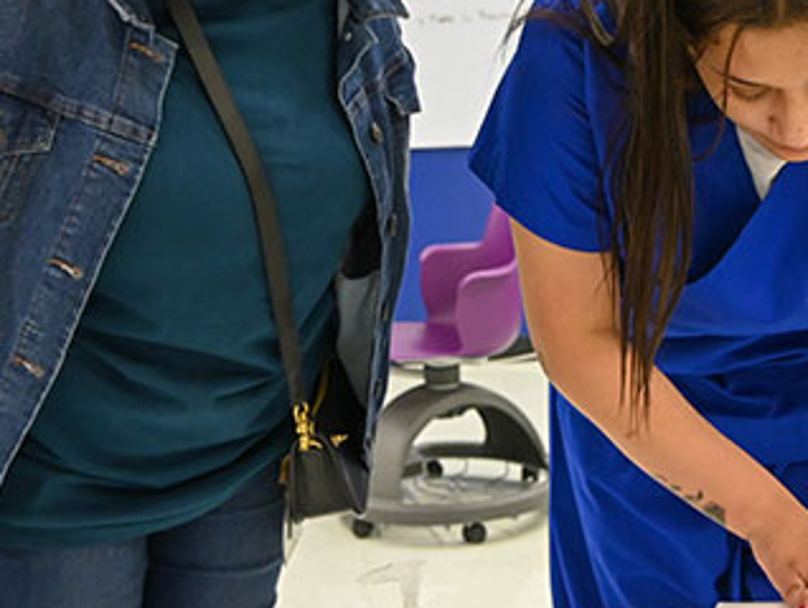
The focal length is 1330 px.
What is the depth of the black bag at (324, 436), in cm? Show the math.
Edges: (331, 366), (350, 512)
Real size ≈ 13.1 cm
Size in pixels = √((350 − 331)² + (512 − 366)²) = 147 px
Depth = focal length × real size ÷ size in pixels = 1330 × 13.1 ÷ 147 = 118.5 cm
